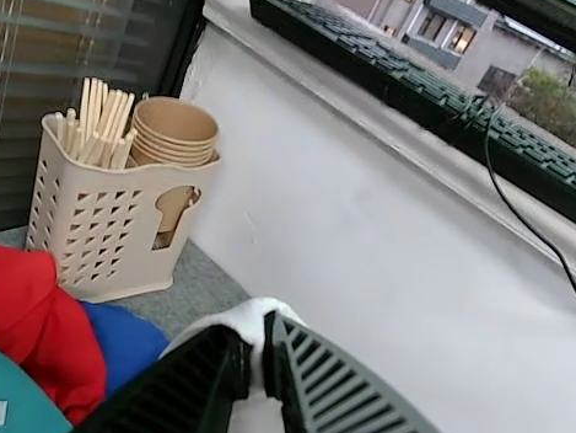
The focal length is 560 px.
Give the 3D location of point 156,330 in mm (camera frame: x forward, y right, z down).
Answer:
(481, -115, 99)

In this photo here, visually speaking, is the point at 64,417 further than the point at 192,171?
No

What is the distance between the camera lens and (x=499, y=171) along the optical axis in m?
0.45

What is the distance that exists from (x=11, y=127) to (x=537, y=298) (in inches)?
18.87

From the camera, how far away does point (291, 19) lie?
1.753 feet

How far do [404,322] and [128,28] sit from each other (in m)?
0.38

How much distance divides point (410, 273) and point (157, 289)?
0.25m

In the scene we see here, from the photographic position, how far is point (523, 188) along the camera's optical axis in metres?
0.44

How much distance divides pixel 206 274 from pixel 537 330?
0.32 m

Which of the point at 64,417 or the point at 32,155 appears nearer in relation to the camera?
the point at 64,417

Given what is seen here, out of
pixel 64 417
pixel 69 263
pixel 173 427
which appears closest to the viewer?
pixel 173 427

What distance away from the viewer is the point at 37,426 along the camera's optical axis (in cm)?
34.9

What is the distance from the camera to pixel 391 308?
0.52 metres

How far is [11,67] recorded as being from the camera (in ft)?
1.57

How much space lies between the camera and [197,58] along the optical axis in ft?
1.98

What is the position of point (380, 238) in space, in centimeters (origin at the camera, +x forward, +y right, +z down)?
(51.4, 8.4, 2.0)

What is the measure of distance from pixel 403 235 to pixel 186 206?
202mm

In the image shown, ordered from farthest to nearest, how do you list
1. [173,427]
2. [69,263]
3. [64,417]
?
1. [69,263]
2. [64,417]
3. [173,427]

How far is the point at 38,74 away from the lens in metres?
0.50

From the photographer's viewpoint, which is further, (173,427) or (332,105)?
(332,105)

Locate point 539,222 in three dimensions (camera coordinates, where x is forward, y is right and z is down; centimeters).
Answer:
(43.4, 19.2, 0.4)

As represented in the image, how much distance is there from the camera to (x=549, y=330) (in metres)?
0.44

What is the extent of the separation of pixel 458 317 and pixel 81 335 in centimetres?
31.3
